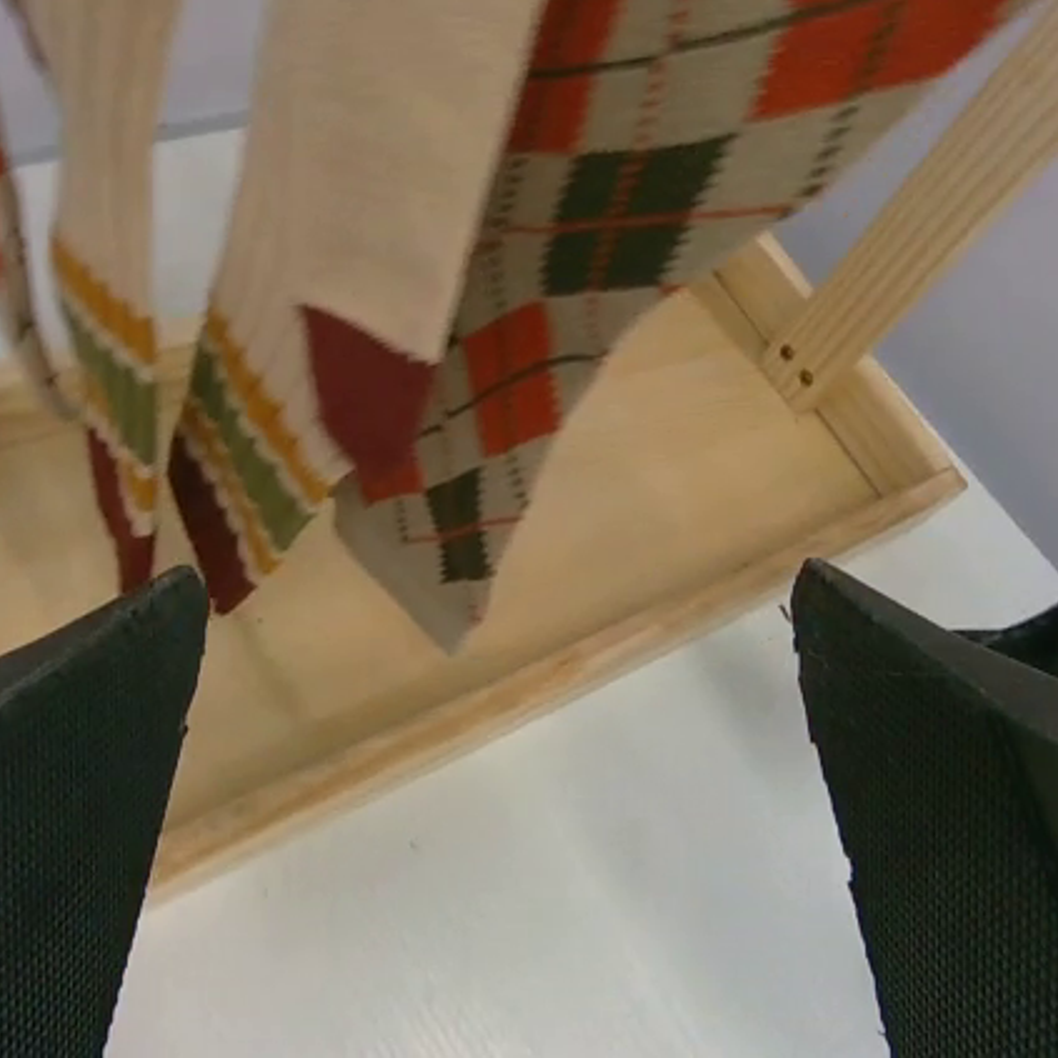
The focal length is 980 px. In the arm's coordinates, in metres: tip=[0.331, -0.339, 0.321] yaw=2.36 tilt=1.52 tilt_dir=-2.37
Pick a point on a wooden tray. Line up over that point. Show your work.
Wooden tray: pixel (691, 488)
Where the gripper would land: (274, 949)
Offset right in the picture ≈ 0.205 m
Offset up in the picture ≈ 0.254 m
Picture right, in the arm's axes = (cos(yaw), sin(yaw)) = (cos(2.36), sin(2.36)) = (-0.710, 0.704)
Picture up, in the arm's axes = (-sin(yaw), cos(yaw)) = (-0.704, -0.710)
Move = offset right × picture right + offset up × picture up = 0.205 × (-0.710, 0.704) + 0.254 × (-0.704, -0.710) = (-0.324, -0.036) m
Target = tip + move = (0.331, -0.339) + (-0.324, -0.036) = (0.007, -0.375) m
Distance to move = √((-0.324)² + (-0.036)²) = 0.326 m
Lined up already (within 0.02 m)? 0.326 ≥ 0.02, so no
